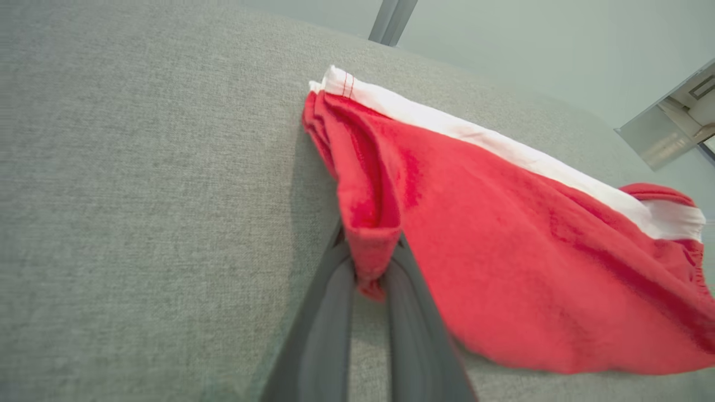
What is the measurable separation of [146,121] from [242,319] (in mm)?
113

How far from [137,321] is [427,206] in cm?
13.4

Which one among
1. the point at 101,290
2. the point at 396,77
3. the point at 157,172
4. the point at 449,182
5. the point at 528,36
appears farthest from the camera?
the point at 528,36

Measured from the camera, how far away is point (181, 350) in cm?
9.5

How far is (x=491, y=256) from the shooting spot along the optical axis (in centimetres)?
14.3

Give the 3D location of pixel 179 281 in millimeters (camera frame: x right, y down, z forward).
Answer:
(-69, 35, 106)

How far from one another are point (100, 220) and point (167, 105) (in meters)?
0.072

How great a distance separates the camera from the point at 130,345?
0.297ft

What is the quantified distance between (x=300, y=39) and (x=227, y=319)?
234mm

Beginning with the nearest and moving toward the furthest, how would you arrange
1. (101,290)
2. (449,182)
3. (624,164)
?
1. (101,290)
2. (449,182)
3. (624,164)

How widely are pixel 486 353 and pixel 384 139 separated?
0.121 metres

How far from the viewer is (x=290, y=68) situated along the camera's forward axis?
0.683 feet

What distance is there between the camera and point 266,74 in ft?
0.636

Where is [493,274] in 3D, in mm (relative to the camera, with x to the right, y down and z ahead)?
(71, 43, 140)

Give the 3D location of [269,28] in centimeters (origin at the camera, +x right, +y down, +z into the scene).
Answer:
(-7.7, -14.6, 24.0)

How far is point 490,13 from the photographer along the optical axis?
1.946 ft

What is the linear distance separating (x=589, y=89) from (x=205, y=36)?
1.059 metres

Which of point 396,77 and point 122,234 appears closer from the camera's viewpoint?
point 122,234

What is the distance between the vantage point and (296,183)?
0.488 feet

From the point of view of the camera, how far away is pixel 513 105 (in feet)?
1.105

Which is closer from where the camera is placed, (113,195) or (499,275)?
(113,195)

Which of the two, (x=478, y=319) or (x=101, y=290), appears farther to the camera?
(x=478, y=319)

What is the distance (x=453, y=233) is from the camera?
0.474 feet
